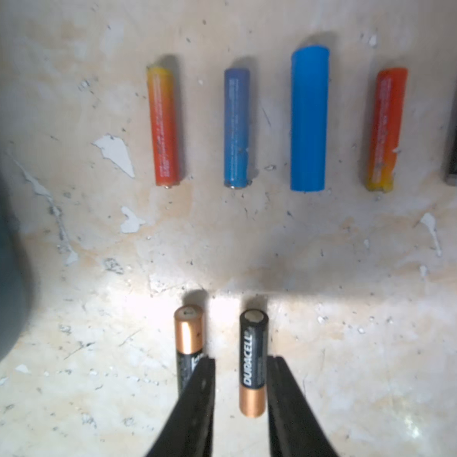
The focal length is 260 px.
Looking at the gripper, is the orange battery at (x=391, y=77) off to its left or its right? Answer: right
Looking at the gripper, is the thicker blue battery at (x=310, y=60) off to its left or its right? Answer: right
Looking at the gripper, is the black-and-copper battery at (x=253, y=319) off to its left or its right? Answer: right
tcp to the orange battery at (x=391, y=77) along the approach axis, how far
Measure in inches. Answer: 1.8 in
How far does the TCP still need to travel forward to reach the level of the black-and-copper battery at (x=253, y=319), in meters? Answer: 0.026 m
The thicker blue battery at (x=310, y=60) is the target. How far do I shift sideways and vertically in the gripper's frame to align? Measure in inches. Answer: right: 1.1 in and up: 3.8 in
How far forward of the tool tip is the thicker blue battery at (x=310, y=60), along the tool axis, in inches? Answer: 1.7 in
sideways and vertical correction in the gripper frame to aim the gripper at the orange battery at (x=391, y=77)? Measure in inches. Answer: right: 2.3 in and up: 3.6 in
